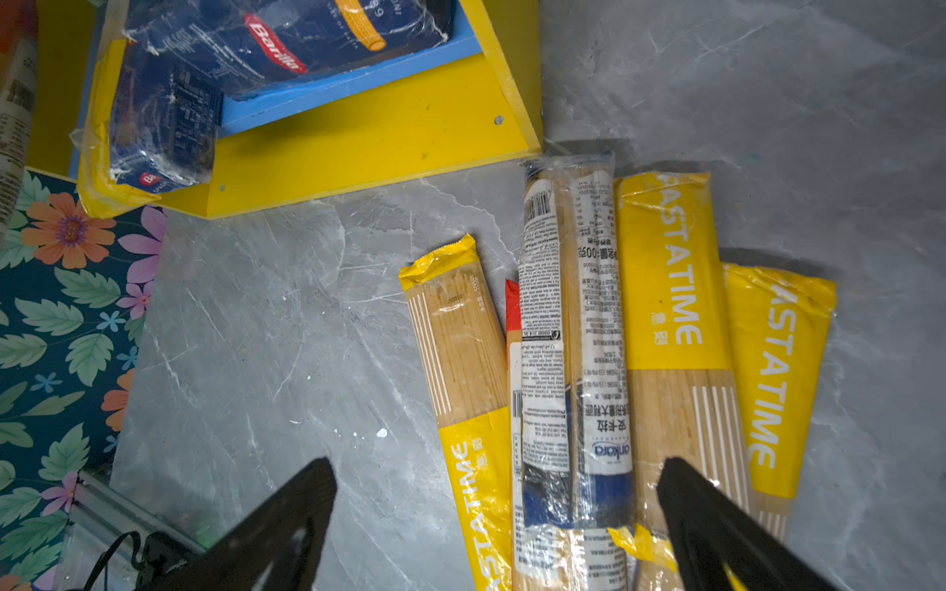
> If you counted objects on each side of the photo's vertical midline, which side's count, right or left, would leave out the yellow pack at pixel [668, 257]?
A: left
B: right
A
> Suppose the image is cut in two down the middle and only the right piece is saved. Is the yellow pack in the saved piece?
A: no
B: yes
B
